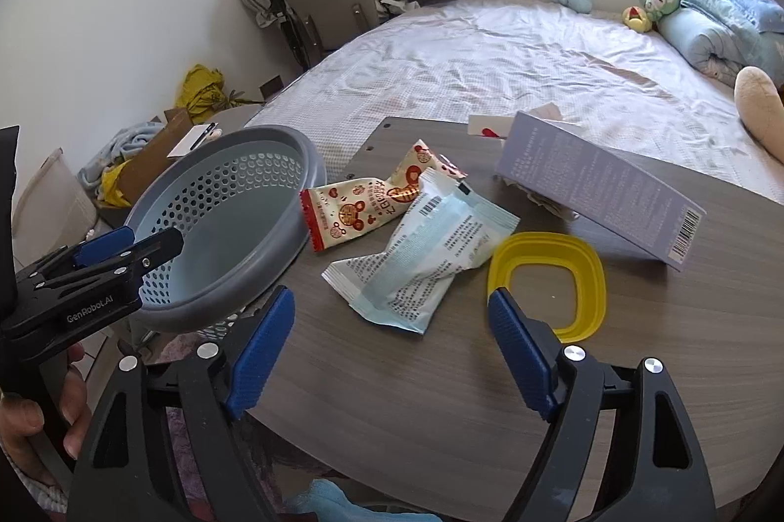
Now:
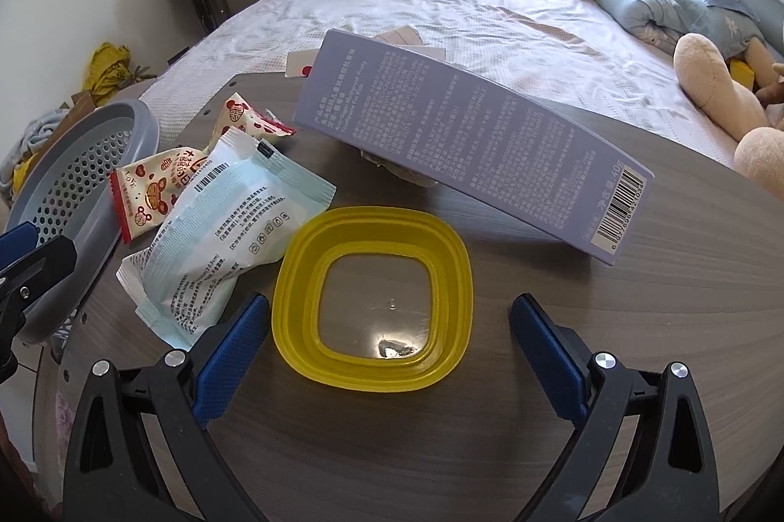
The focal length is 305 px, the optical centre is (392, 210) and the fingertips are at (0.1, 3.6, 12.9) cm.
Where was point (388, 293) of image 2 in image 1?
[550, 289]
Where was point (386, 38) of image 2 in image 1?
[541, 113]
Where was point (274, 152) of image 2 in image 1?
[470, 190]
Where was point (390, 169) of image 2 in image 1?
[547, 207]
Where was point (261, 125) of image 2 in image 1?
[445, 168]
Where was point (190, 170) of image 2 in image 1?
[389, 197]
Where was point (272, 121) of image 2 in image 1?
[449, 164]
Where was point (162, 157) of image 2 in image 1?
[353, 184]
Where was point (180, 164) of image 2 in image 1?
[377, 191]
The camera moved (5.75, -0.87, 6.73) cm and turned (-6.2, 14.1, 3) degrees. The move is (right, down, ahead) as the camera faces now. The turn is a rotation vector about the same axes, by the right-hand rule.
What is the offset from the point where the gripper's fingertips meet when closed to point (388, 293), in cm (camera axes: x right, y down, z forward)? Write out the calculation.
Match in image 1: (550, 289)
Lens distortion: too large to triangulate
Depth by eye ≈ 12.3 cm
Right of the camera = (x − centre x) × depth ÷ focal length = (388 − 392) × 12.3 ÷ 305 = -0.2 cm
Down from the camera = (y − centre y) × depth ÷ focal length = (293 − 210) × 12.3 ÷ 305 = 3.3 cm
Offset = (right, down, depth) − fingertips = (-0.2, 3.3, 12.3) − (0.1, 3.6, 12.9) = (-0.3, -0.3, -0.6) cm
Between the fingers? yes
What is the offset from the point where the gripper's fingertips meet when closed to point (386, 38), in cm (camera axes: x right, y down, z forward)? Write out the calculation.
Match in image 1: (541, 113)
Lens distortion: too large to triangulate
Depth by eye ≈ 14.1 cm
Right of the camera ≈ -0.3 cm
Down from the camera ≈ -9.0 cm
Offset = (right, down, depth) − fingertips = (-0.3, -9.0, 14.1) − (0.1, 3.6, 12.9) = (-0.4, -12.6, 1.2) cm
Between the fingers? no
